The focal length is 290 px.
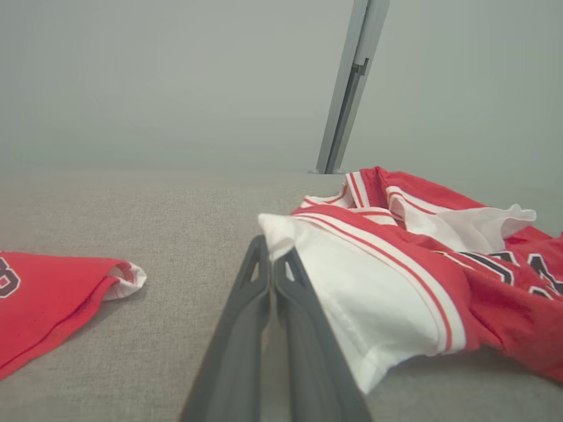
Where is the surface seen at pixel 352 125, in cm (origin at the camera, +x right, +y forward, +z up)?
(16.7, 68.0, 20.1)

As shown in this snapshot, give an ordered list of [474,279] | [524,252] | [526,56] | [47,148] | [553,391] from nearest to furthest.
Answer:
[474,279], [553,391], [524,252], [47,148], [526,56]

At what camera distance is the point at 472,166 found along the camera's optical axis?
31.92 inches

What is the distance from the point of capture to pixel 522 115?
0.736 m

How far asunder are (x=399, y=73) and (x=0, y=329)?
28.55 inches

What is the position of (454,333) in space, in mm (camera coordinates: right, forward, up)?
(82, 139, -58)

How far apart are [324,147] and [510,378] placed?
1.867 feet

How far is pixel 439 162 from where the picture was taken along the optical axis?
0.782 m

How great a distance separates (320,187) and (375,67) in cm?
39.2

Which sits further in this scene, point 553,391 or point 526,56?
point 526,56

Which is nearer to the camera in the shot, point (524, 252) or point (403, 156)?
point (524, 252)

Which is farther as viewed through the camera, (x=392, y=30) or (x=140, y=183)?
(x=392, y=30)

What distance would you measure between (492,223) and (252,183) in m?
0.249

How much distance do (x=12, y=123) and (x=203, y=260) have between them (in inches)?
20.82

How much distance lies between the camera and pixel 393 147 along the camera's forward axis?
0.733 metres

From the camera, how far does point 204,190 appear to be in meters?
0.328

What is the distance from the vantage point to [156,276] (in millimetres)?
210

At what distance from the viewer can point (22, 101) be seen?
1.546ft

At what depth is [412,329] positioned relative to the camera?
127 mm

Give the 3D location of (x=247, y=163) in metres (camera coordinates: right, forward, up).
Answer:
(-0.078, 0.660, 0.109)

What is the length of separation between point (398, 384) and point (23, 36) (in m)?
0.654

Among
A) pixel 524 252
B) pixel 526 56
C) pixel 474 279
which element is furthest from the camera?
pixel 526 56

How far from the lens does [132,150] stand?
0.575m
